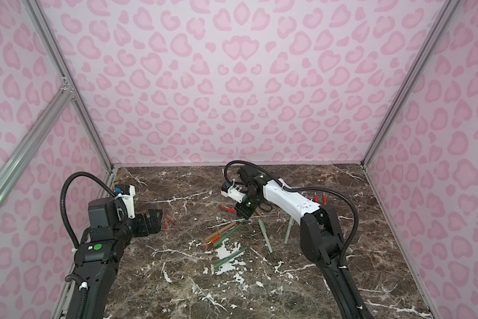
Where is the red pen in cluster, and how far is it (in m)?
(209, 244), 0.972 m
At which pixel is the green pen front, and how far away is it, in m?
(244, 249), 0.960 m
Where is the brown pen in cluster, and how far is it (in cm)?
(235, 224), 102.3 cm
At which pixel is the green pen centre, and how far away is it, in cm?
(261, 223), 102.5 cm
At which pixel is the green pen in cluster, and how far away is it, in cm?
(227, 234), 99.5 cm
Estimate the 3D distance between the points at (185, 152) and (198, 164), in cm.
8.5
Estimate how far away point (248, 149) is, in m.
1.21
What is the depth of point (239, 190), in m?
0.96
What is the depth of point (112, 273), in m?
0.54
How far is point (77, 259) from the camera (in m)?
0.53
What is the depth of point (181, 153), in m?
1.23
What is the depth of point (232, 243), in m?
0.98
